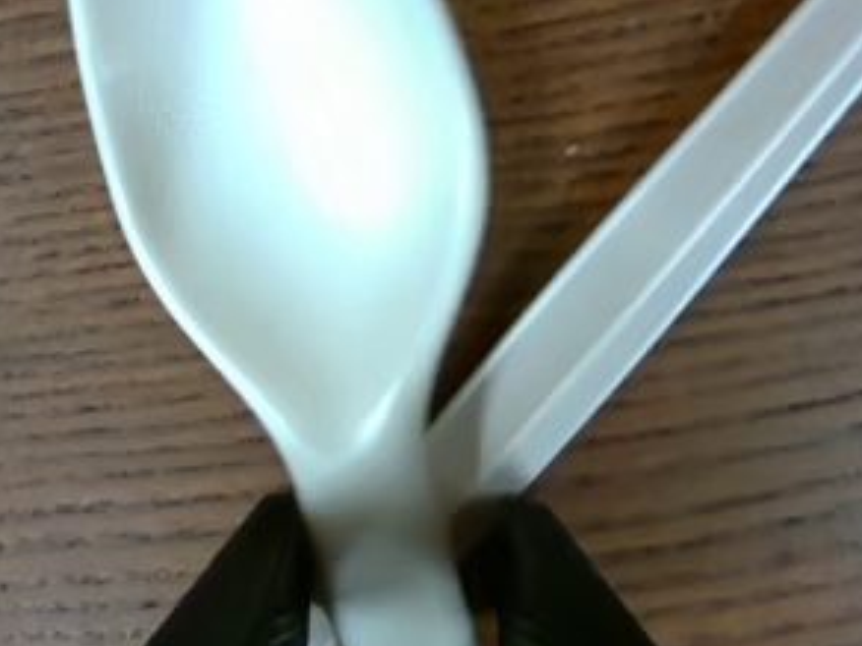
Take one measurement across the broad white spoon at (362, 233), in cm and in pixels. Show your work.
True span ≈ 3.1 cm
Edges: (156, 291), (486, 200)
Apparent span = √((486 − 156)² + (291 − 200)²) = 342 px
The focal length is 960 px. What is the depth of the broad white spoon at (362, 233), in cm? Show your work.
Depth = focal length × true span ÷ apparent span = 960 × 3.1 ÷ 342 = 8.7 cm
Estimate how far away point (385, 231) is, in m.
0.085
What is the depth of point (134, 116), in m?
0.085
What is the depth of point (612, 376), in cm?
9.2
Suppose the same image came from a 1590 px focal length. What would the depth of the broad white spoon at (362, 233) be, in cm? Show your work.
Depth = focal length × true span ÷ apparent span = 1590 × 3.1 ÷ 342 = 14.4 cm
